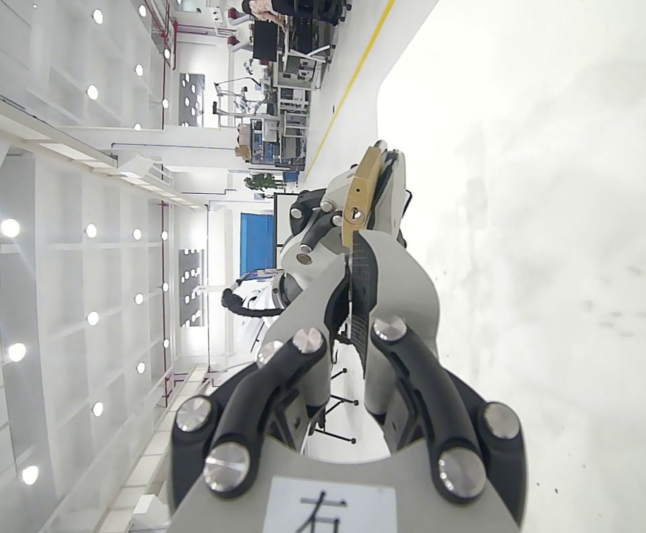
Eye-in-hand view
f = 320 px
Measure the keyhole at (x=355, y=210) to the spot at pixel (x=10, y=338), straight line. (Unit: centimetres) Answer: The distance is about 415.9 centimetres.
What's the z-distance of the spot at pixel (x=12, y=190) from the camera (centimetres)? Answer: It's about 292.9 centimetres away.
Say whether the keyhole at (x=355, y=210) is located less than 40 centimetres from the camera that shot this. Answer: yes
